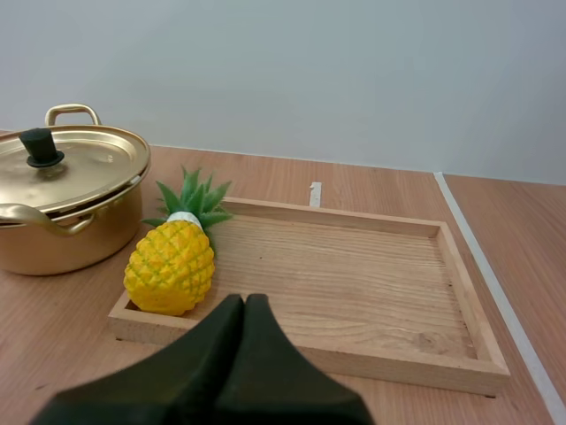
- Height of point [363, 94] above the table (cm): 9.7
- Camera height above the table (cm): 21.9
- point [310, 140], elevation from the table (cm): 3.0
